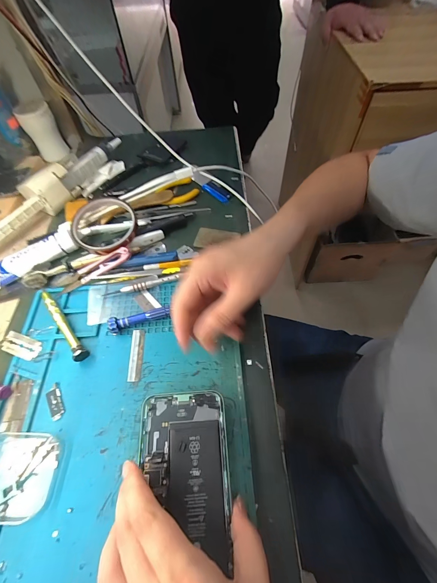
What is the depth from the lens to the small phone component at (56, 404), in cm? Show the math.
Edges: (52, 387), (59, 419)
Physical size across the line of sight: about 3.3 cm
Apparent size = sqrt((59 - 52)^2 + (419 - 387)^2) = 33 px
Focal length: about 270 px
Depth = focal length * physical size / apparent size = 270 * 3.3 / 33 = 27.0 cm
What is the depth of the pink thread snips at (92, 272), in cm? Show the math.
Edges: (61, 292), (131, 253)
Physical size across the line of sight: about 10.2 cm
Apparent size = sqrt((131 - 61)^2 + (292 - 253)^2) = 80 px
Depth = focal length * physical size / apparent size = 270 * 10.2 / 80 = 34.4 cm
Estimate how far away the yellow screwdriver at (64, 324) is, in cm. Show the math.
Edges: (41, 294), (84, 360)
Physical size across the line of sight: about 9.0 cm
Apparent size = sqrt((84 - 41)^2 + (360 - 294)^2) = 79 px
Depth = focal length * physical size / apparent size = 270 * 9.0 / 79 = 30.8 cm
